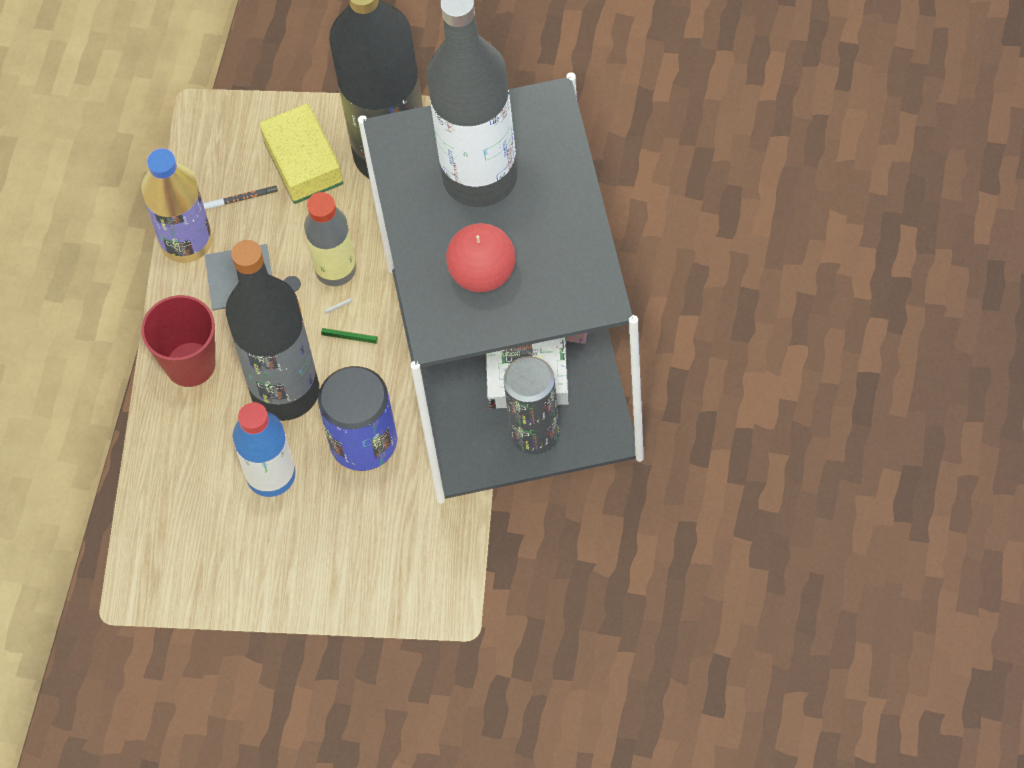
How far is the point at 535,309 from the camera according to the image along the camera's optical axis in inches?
112.18

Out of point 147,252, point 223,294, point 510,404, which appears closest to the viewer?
point 510,404

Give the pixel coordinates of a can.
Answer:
[357, 418]

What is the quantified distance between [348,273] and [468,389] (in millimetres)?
196

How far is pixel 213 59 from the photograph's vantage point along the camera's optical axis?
4257 mm

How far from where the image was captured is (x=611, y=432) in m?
3.122

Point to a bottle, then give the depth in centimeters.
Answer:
(270, 337), 299.4 centimeters

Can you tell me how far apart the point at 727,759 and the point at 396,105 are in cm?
78.9

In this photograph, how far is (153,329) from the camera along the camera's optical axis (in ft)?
10.333

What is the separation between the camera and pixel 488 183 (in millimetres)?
2870

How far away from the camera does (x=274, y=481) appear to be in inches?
121.58

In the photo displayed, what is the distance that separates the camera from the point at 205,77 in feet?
13.922

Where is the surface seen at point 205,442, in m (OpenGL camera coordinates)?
(-0.332, -0.063, -3.153)

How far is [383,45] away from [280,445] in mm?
435

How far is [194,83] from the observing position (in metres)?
4.240

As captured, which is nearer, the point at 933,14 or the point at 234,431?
the point at 234,431

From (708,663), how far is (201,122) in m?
0.879

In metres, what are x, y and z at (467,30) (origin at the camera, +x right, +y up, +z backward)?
(-0.041, 0.324, -2.674)

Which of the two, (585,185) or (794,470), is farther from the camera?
(794,470)
